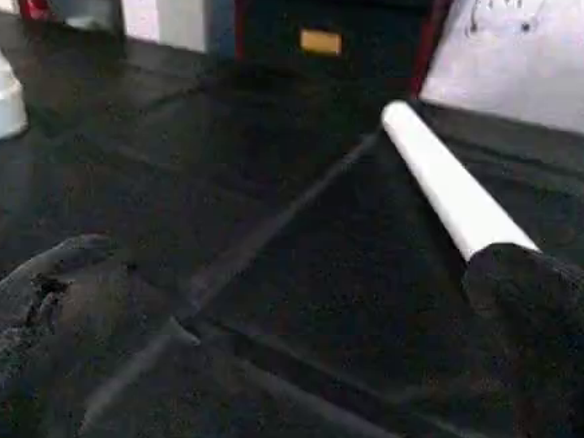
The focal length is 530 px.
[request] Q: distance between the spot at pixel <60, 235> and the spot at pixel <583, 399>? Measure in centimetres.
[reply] 30 centimetres
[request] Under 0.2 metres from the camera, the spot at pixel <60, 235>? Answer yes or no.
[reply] No
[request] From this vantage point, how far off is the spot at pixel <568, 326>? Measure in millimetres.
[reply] 77 millimetres
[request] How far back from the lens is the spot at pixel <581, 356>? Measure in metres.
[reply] 0.07 metres
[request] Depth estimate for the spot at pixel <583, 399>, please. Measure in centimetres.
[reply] 7 centimetres
